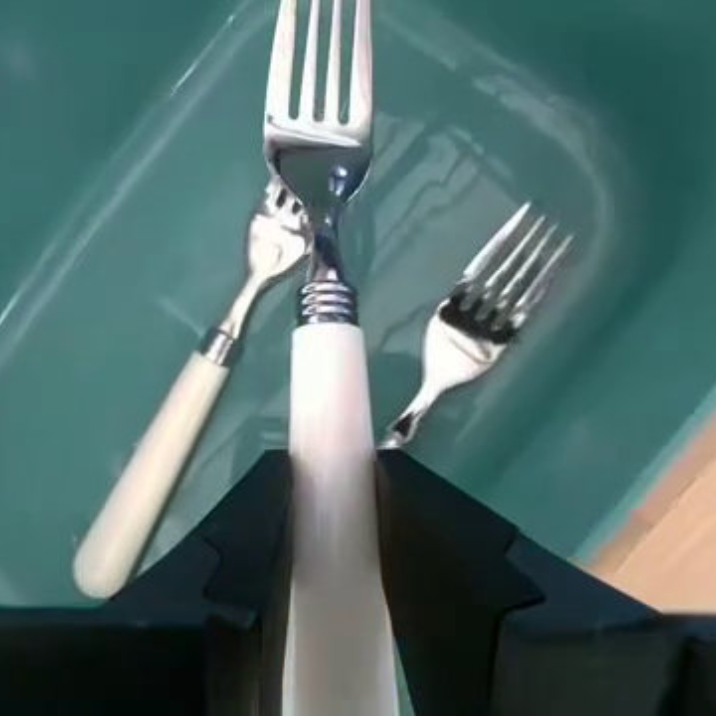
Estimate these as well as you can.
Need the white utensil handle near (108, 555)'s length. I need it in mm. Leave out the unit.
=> 86
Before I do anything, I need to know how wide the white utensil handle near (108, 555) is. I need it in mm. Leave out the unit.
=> 17
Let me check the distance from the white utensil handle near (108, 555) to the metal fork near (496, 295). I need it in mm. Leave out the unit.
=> 147
